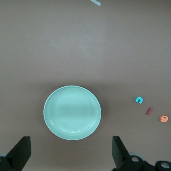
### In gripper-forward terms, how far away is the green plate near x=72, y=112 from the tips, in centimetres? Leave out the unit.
32.6

